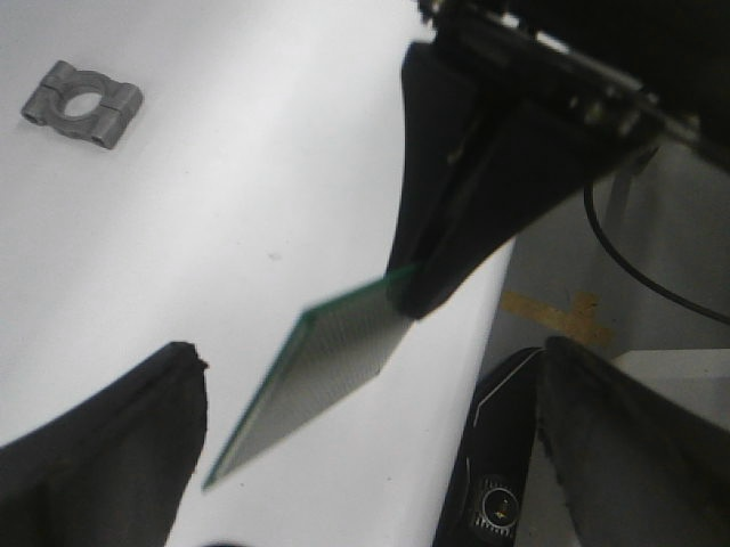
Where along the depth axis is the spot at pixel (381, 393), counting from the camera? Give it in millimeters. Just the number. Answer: 255
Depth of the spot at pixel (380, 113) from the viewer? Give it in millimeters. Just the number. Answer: 320
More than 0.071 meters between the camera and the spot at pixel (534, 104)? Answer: yes
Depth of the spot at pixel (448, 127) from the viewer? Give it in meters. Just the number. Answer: 0.123
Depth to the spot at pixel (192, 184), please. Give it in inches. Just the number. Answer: 11.7
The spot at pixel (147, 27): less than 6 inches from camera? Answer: no
